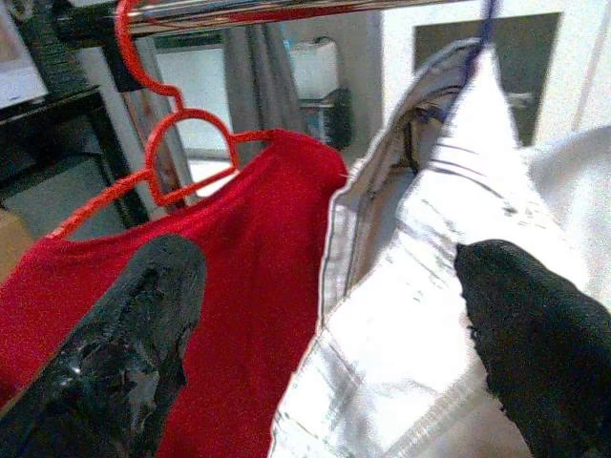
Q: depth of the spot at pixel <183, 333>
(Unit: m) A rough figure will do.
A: Approximately 0.08 meters.
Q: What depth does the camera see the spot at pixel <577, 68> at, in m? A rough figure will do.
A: 0.65 meters or so.
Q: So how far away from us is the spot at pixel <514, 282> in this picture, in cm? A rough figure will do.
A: Looks like 8 centimeters.
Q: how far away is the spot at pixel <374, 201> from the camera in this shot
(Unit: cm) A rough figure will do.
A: The camera is 28 centimeters from the spot at pixel <374, 201>.
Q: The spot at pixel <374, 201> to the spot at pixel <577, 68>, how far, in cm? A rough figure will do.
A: About 61 centimeters, straight-line.
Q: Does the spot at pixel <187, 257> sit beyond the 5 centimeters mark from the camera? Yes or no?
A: yes
